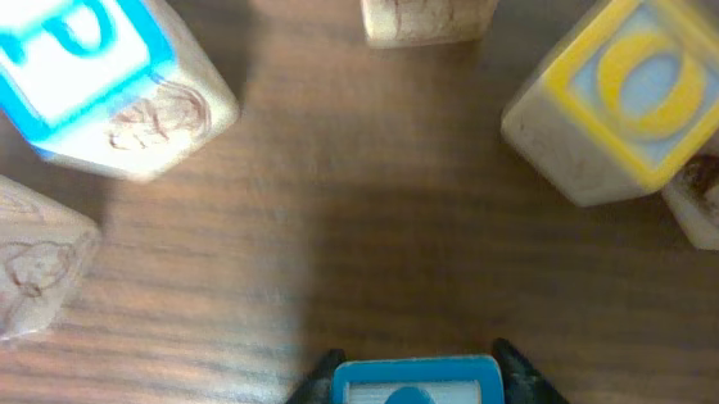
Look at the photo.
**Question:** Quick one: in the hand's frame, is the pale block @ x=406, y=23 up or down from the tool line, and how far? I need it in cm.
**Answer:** 7 up

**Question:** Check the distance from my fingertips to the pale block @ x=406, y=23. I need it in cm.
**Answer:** 8

